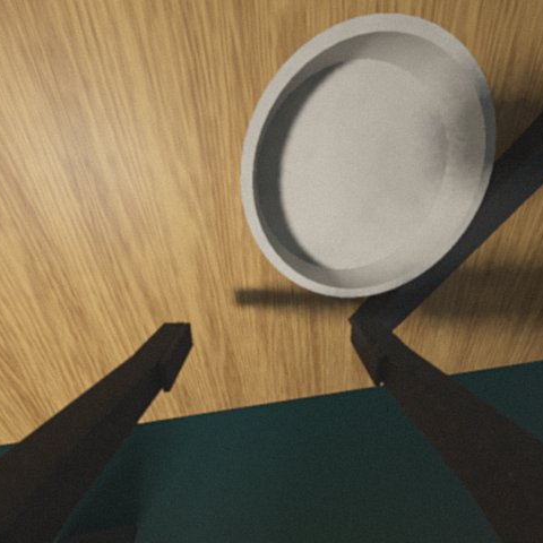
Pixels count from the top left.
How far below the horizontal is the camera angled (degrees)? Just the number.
65
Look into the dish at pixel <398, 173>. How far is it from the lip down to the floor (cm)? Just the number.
2
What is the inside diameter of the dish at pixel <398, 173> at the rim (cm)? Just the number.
10
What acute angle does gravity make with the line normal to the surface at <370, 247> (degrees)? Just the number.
0
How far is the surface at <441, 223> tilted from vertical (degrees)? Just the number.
7
